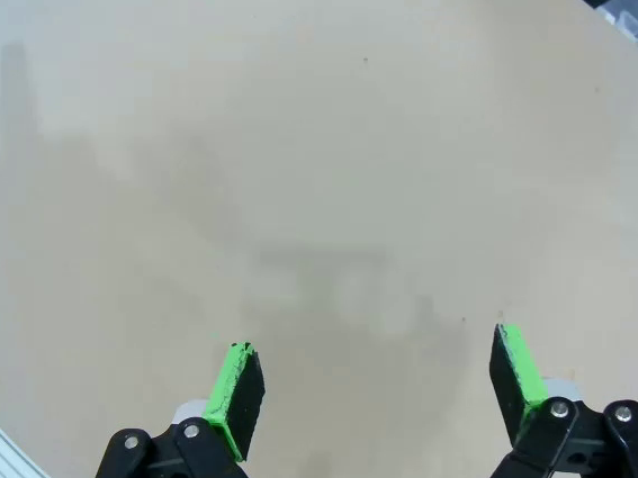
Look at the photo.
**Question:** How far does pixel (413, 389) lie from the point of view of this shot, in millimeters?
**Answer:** 244 mm

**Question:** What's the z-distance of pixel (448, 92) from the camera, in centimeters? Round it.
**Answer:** 27 cm

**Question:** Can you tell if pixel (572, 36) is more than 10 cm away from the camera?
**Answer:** yep

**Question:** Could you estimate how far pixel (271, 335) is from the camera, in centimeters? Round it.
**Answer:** 24 cm

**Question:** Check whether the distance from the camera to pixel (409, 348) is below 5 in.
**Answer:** nope

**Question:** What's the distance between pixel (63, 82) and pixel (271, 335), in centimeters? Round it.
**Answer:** 25 cm

